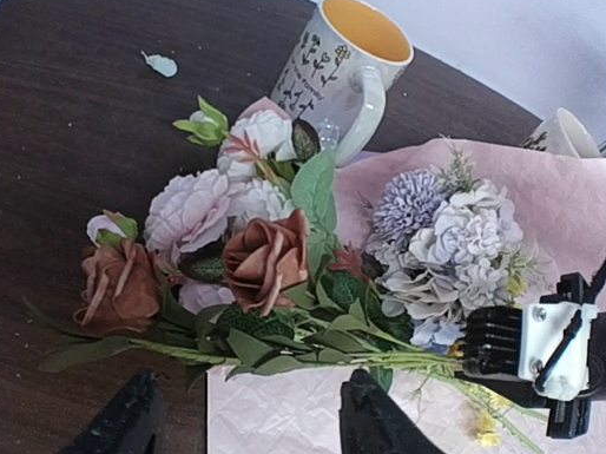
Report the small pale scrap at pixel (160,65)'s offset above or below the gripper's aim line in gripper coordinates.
Shift 1.6 inches up.
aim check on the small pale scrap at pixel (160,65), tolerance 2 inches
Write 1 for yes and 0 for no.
0
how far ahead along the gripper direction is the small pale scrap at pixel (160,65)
11.9 inches from the fingertips.
